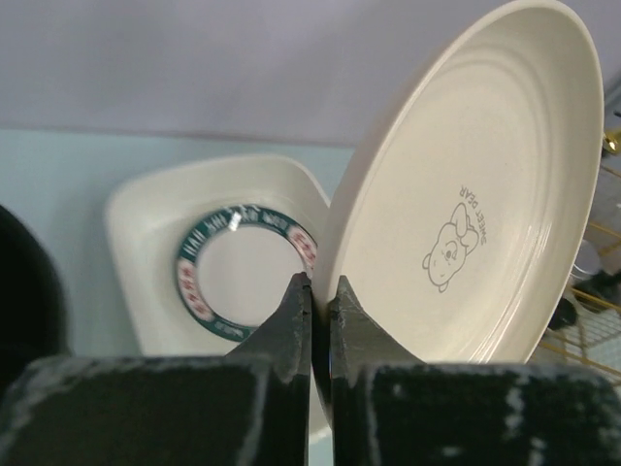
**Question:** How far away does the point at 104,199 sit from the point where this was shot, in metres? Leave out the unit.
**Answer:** 0.573

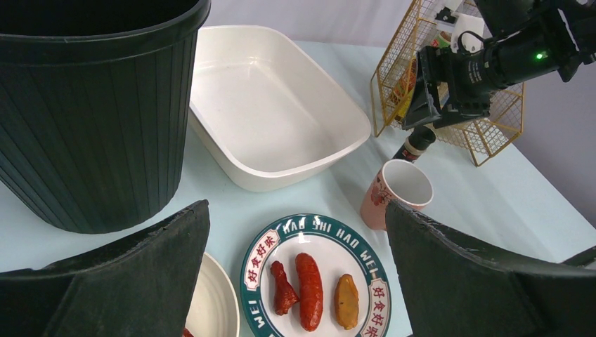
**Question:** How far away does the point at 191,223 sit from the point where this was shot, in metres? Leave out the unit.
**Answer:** 0.126

